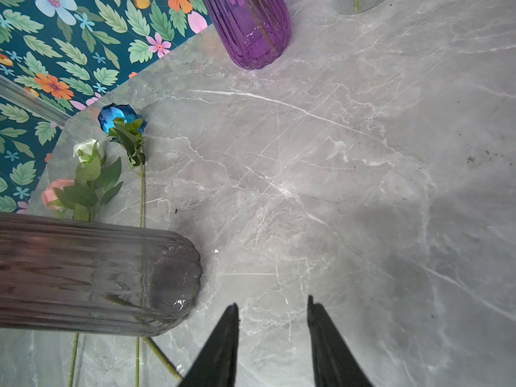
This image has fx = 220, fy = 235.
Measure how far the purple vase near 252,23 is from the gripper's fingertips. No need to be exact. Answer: approximately 339 mm
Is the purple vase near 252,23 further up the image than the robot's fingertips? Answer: yes
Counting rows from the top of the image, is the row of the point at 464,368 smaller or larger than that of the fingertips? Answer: larger
